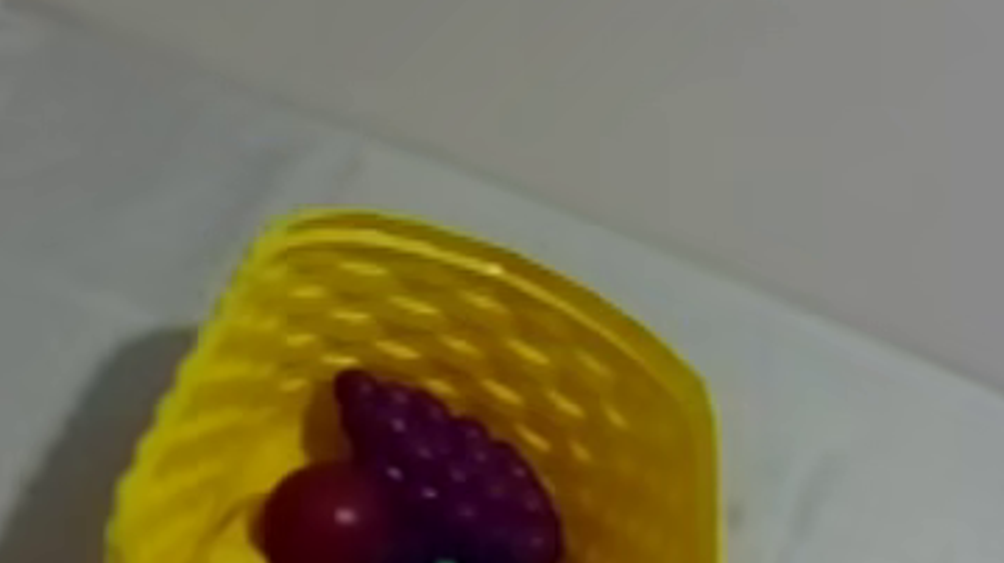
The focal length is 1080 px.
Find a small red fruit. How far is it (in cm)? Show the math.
Location: (327, 528)
Opposite edges: (266, 552), (385, 504)
Size in pixels = √((385 − 266)² + (552 − 504)²) = 128 px
Physical size ≈ 4.7 cm
Depth = focal length × physical size / size in pixels = 1080 × 4.7 / 128 = 39.7 cm
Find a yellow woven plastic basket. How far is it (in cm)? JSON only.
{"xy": [372, 291], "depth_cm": 43.6}
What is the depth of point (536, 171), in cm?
69.7
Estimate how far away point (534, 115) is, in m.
0.679
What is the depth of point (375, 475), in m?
0.419
